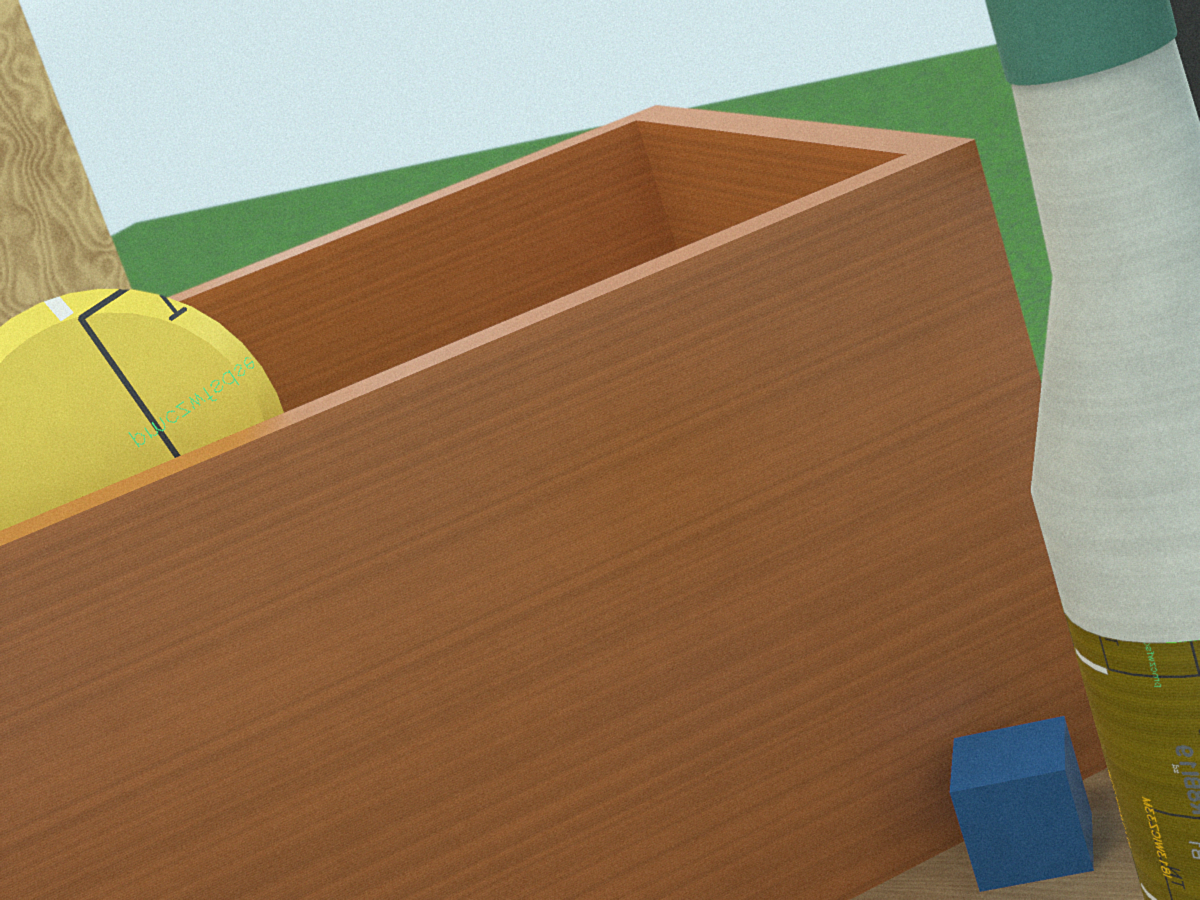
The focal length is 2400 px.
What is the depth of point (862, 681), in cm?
59.7
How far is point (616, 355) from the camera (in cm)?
55.8
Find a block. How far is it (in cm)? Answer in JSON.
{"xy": [1022, 804], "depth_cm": 58.1}
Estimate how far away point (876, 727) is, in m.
0.60
